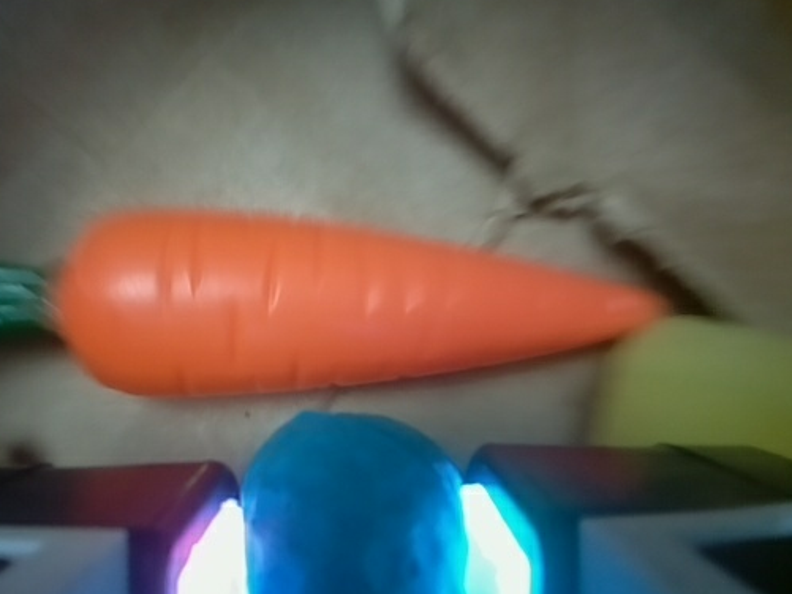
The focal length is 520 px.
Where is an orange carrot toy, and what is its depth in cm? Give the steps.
Pixel: (188, 304)
Opposite edges: (257, 217), (257, 390)
Size in pixels = 390 - 217 = 173 px
Actual size ≈ 2.9 cm
Distance = focal length * actual size / size in pixels = 520 * 2.9 / 173 = 8.7 cm
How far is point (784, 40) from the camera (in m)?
0.10
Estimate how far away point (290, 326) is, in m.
0.08
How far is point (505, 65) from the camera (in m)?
0.11
